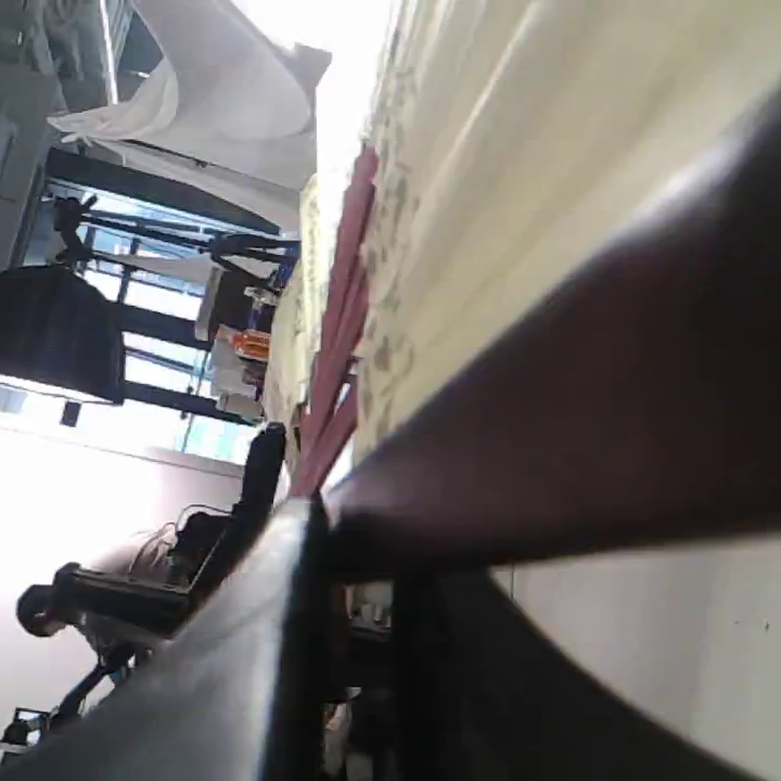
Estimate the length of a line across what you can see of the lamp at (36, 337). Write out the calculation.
Actual size ≈ 47.4 cm
Edge pixels: (26, 390), (51, 265)
Apparent size = sqrt((51 - 26)^2 + (390 - 265)^2) = 127 px
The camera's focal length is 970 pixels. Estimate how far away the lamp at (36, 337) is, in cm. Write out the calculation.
Distance from the camera = focal length * actual size / apparent size = 970 * 47.4 / 127 = 362.0 cm
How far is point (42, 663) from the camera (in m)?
3.590
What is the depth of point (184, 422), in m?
4.611
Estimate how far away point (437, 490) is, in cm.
7.7
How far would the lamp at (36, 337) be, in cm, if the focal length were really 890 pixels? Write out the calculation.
Distance from the camera = focal length * actual size / apparent size = 890 * 47.4 / 127 = 332.2 cm
